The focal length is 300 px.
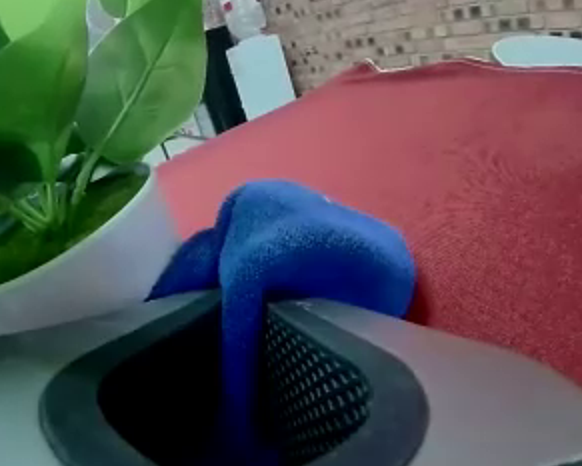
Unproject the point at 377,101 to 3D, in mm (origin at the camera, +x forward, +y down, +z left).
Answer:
(371, -168, -119)

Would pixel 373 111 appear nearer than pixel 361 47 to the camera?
Yes

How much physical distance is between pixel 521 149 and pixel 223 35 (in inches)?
100.57

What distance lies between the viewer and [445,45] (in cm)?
120.2

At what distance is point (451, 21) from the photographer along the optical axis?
3.606 feet

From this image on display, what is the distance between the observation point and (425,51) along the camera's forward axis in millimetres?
1294

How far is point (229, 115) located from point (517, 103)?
2452 mm

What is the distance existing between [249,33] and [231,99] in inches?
24.23

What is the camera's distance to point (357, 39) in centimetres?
151.7

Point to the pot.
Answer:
(77, 269)

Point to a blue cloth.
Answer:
(295, 247)

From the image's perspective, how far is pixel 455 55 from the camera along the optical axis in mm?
1204

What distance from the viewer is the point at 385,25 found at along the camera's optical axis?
1.340 m

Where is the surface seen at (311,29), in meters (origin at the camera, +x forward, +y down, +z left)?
(1.686, -1.317, -0.176)

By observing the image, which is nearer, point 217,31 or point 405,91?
point 405,91

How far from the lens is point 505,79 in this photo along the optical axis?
31.1 centimetres

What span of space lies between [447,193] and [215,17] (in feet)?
9.645

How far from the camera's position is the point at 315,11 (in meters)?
1.567

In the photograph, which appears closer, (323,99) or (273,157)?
(273,157)
